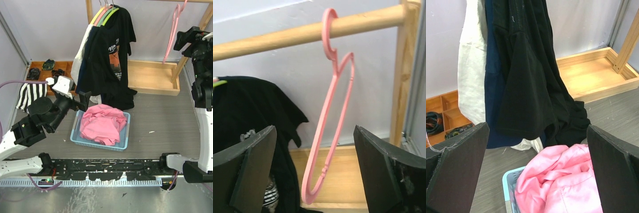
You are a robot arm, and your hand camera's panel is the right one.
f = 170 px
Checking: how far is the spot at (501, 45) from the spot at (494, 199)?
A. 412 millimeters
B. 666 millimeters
A

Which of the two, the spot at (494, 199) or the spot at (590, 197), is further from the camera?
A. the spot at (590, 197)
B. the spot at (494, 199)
B

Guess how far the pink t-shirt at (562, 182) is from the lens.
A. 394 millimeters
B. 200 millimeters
A

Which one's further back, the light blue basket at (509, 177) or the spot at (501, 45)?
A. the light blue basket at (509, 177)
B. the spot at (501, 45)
A

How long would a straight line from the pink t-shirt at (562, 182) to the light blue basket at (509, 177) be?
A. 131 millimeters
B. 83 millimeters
A

